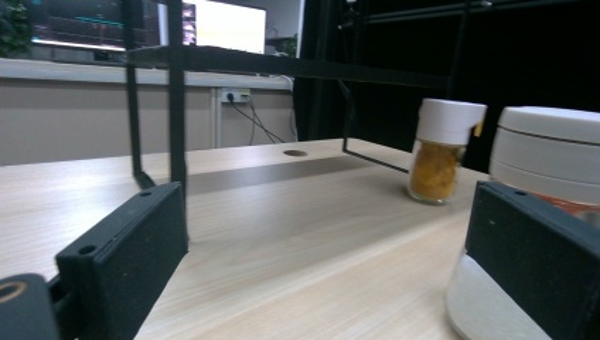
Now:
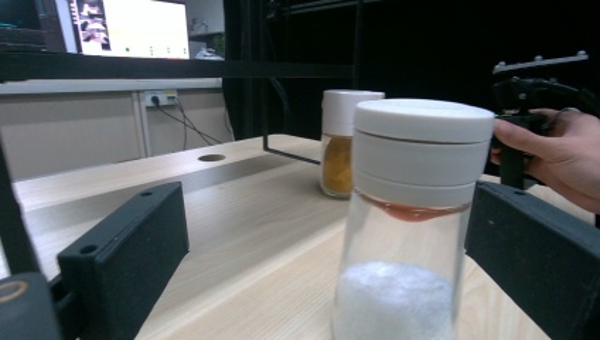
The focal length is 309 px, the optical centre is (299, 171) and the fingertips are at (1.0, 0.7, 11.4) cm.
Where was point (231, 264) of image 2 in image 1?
[321, 247]
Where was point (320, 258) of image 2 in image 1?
[417, 252]
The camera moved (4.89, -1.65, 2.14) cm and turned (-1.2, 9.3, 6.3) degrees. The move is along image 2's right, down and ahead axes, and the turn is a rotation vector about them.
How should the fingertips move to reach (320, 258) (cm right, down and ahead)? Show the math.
In image 1: (417, 252)
Lens distortion: small
Corrected for the turn = (417, 252) rotated by (1.2, -9.3, -6.3) degrees = (369, 231)
Shift in x = 369 − 320 = 49 px
Pixels from centre = 369 − 299 = 70 px
Depth = (focal length × move right − pixels from centre × move ahead) / shift = (309 × 4.89 − 70 × 2.14) / 49 = (1511.01 − 149.8) / 49 = 1361.21 / 49 = 27.8 cm
Right of the camera = (x − centre x) × depth / focal length = (320 − 299) × 27.8 / 309 = 1.9 cm
Down from the camera = (y − centre y) × depth / focal length = (258 − 171) × 27.8 / 309 = 7.8 cm
From the fingertips = (right, down, depth) − fingertips = (1.9, 7.8, 27.8) − (1.0, 0.7, 11.4) = (0.9, 7.1, 16.4) cm
Would the fingertips close on that exact spot? no
